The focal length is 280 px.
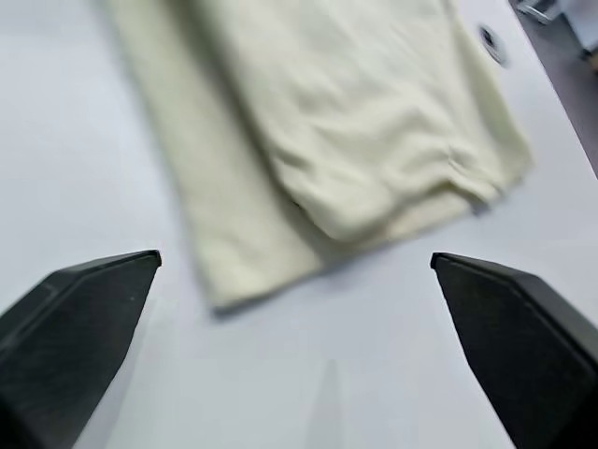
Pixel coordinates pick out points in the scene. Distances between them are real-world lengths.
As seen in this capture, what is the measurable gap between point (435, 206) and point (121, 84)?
22.2cm

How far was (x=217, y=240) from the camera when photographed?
0.447 feet

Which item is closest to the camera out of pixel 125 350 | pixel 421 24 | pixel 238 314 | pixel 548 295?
pixel 548 295

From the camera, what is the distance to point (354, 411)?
15.3 cm

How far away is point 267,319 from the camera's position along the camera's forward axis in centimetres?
14.1

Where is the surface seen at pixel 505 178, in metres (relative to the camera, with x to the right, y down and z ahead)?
(0.213, -0.064, 0.294)

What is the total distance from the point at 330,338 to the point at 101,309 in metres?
0.114

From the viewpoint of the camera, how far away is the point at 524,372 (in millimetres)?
60

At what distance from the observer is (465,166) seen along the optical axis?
0.861 feet

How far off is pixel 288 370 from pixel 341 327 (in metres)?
0.039

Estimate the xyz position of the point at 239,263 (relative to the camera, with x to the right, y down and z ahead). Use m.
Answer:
(-0.029, 0.011, 0.139)

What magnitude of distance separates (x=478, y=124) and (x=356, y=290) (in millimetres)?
256

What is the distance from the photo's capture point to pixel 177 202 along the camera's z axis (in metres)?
0.134

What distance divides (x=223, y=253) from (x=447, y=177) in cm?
20.0

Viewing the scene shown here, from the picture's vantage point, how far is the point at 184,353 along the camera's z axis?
0.395ft

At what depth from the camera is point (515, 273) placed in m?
0.067

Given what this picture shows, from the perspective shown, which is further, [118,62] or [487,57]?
[487,57]

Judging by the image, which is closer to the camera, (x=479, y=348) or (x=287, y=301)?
(x=479, y=348)

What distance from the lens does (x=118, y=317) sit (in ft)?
0.260

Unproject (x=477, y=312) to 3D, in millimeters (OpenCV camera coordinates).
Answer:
(48, 19, 76)

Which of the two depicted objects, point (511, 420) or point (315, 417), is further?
point (315, 417)

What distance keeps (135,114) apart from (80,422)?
0.422ft

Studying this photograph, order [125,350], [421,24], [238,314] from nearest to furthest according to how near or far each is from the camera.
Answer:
[125,350] → [238,314] → [421,24]
